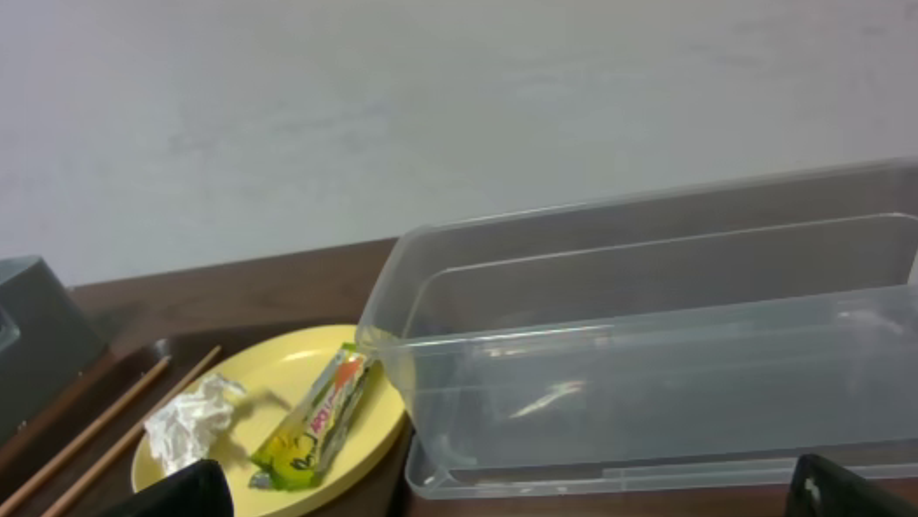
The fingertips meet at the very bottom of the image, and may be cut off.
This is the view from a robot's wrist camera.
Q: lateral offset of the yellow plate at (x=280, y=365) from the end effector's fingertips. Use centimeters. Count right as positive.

-17.2

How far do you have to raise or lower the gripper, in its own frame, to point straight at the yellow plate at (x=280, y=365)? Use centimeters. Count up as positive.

-15.8

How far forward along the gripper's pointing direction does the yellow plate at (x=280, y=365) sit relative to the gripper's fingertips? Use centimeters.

30.8

